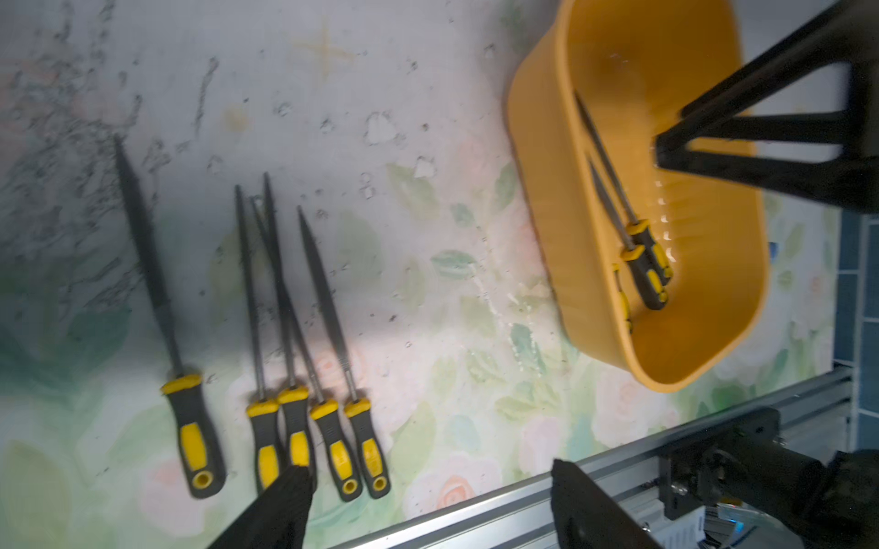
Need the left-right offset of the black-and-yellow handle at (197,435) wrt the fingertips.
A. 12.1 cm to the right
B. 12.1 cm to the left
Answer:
B.
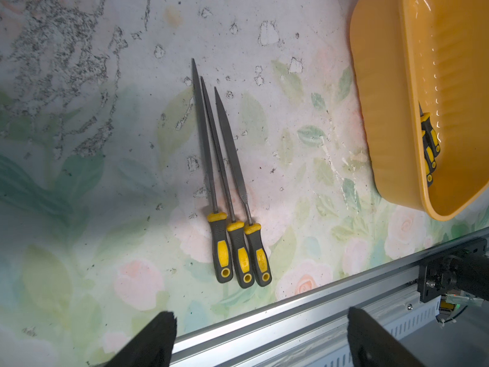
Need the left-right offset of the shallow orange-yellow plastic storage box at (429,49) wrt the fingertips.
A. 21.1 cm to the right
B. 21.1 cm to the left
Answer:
A.
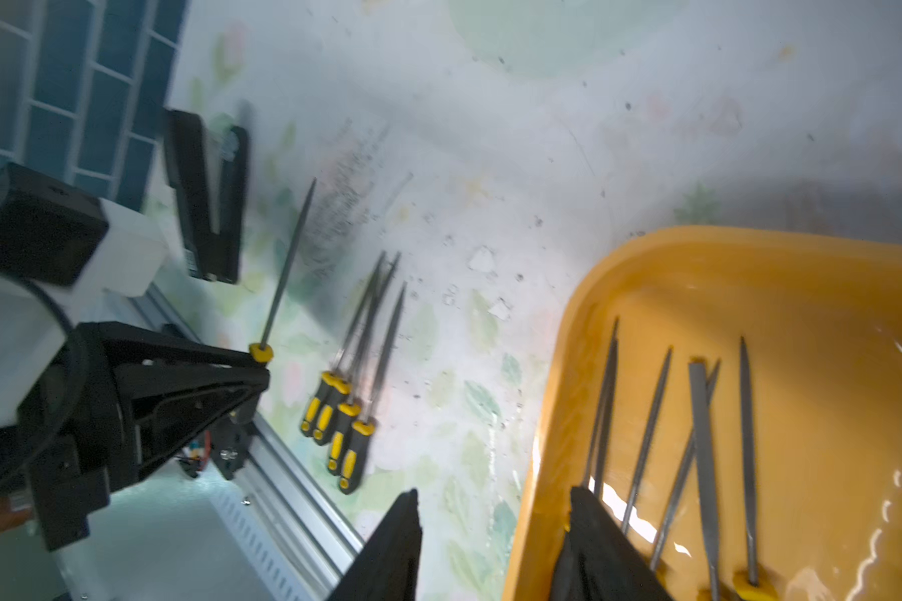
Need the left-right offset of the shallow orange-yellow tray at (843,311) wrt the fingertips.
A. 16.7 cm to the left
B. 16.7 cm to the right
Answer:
B.
